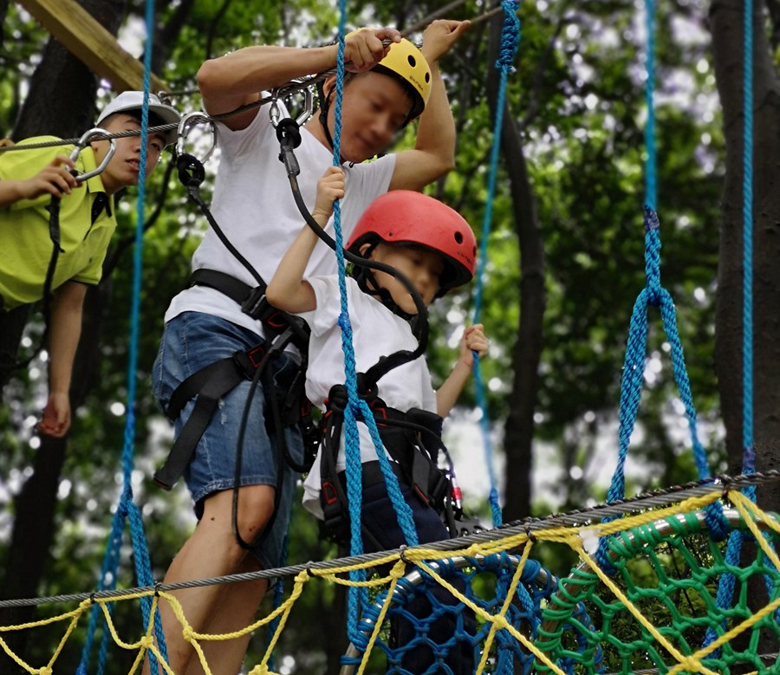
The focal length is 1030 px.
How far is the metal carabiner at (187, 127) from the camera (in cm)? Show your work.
Edge pixels: (201, 111), (202, 163)
True span ≈ 14.2 cm
Span in the image = √((202 - 201)² + (163 - 111)²) = 52 px
Distance from the camera = focal length · true span / span in the image = 1030 · 14.2 / 52 = 281.3 cm
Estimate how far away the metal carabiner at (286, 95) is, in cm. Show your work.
Edge pixels: (300, 79), (300, 127)
True span ≈ 12.8 cm
Span in the image = 127 - 79 = 48 px
Distance from the camera = focal length · true span / span in the image = 1030 · 12.8 / 48 = 274.7 cm
